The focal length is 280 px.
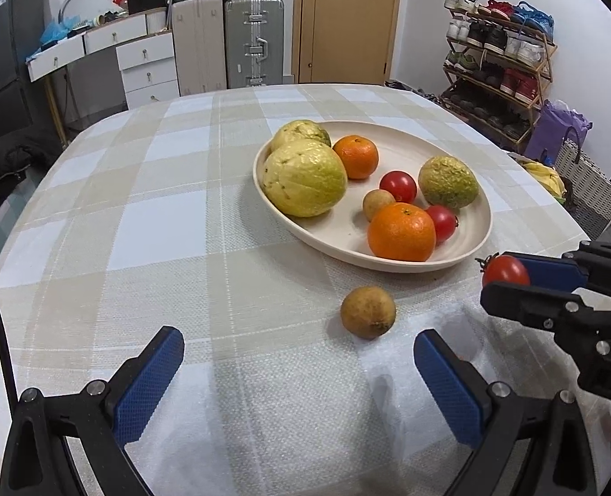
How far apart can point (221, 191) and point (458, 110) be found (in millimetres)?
1884

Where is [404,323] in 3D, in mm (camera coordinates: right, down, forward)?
(65, 49, 169)

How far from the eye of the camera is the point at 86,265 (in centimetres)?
18.2

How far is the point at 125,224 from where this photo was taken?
0.714 feet

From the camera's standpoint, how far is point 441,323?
16.9 centimetres

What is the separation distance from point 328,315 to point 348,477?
0.101 metres

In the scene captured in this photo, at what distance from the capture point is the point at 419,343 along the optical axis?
10.6cm

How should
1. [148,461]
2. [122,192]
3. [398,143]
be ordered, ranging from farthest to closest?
1. [398,143]
2. [122,192]
3. [148,461]

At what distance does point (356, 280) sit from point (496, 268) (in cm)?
9.7

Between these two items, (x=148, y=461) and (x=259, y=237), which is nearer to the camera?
(x=148, y=461)

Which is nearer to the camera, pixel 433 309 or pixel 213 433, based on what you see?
pixel 213 433

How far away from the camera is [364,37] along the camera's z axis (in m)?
1.616

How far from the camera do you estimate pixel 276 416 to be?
0.415ft

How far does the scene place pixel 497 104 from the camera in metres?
1.334

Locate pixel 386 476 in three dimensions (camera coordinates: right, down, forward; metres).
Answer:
(0.044, 0.120, 0.104)

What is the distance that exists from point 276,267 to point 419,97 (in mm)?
594

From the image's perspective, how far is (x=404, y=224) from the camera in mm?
172
